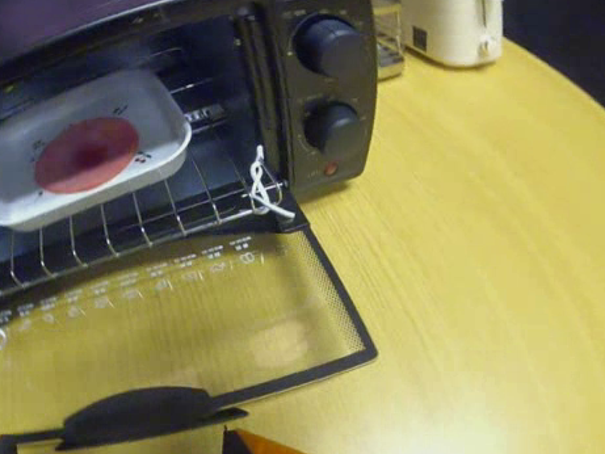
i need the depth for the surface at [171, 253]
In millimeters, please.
297mm.
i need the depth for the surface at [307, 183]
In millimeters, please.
313mm.
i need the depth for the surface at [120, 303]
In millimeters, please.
272mm.
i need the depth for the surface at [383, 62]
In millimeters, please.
427mm.
